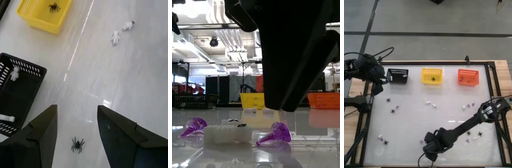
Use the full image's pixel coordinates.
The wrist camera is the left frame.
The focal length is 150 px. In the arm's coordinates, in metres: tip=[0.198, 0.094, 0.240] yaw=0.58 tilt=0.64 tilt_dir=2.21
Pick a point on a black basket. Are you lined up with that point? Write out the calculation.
Black basket: at (7, 93)
Where the gripper would land if lowered straight down: (74, 124)
Error right in the image ≈ -0.160 m
Error up in the image ≈ 0.072 m
Image right, in the arm's axes = (cos(yaw), sin(yaw)) = (cos(0.58), sin(0.58)) = (0.836, 0.548)
Image up, in the arm's axes = (-sin(yaw), cos(yaw)) = (-0.548, 0.836)
Move = error right · image right + error up · image up = -0.160 · (0.836, 0.548) + 0.072 · (-0.548, 0.836) = (-0.173, -0.027) m
New position = tip + move = (0.198, 0.094) + (-0.173, -0.027) = (0.025, 0.067) m
Length of the move = √((-0.173)² + (-0.027)²) = 0.175 m
Lined up (within 0.02 m)? 0.175 ≥ 0.02, so no
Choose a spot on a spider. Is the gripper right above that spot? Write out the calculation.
Spider: at (76, 144)
Where the gripper would land if lowered straight down: (74, 124)
Error right in the image ≈ 0.005 m
Error up in the image ≈ -0.044 m
Image right, in the arm's axes = (cos(yaw), sin(yaw)) = (cos(0.58), sin(0.58)) = (0.836, 0.548)
Image up, in the arm's axes = (-sin(yaw), cos(yaw)) = (-0.548, 0.836)
Move = error right · image right + error up · image up = 0.005 · (0.836, 0.548) + (-0.044) · (-0.548, 0.836) = (0.028, -0.034) m
New position = tip + move = (0.198, 0.094) + (0.028, -0.034) = (0.226, 0.060) m
Length of the move = √(0.028² + (-0.034)²) = 0.044 m
Lined up (within 0.02 m)? 0.044 ≥ 0.02, so no
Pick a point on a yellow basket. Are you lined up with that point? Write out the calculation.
Yellow basket: at (46, 13)
Where the gripper would land if lowered straight down: (74, 124)
Error right in the image ≈ -0.070 m
Error up in the image ≈ 0.297 m
Image right, in the arm's axes = (cos(yaw), sin(yaw)) = (cos(0.58), sin(0.58)) = (0.836, 0.548)
Image up, in the arm's axes = (-sin(yaw), cos(yaw)) = (-0.548, 0.836)
Move = error right · image right + error up · image up = -0.070 · (0.836, 0.548) + 0.297 · (-0.548, 0.836) = (-0.221, 0.210) m
New position = tip + move = (0.198, 0.094) + (-0.221, 0.210) = (-0.023, 0.304) m
Length of the move = √((-0.221)² + 0.210²) = 0.305 m
Lined up (within 0.02 m)? 0.305 ≥ 0.02, so no
